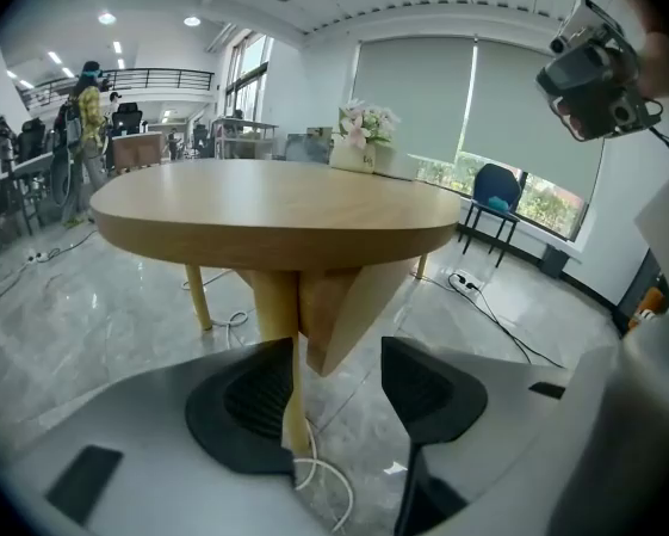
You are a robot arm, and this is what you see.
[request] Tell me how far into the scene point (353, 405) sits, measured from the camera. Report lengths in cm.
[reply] 38.2
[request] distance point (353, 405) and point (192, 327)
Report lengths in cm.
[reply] 51.9
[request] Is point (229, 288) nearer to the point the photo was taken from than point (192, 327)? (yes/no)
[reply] No
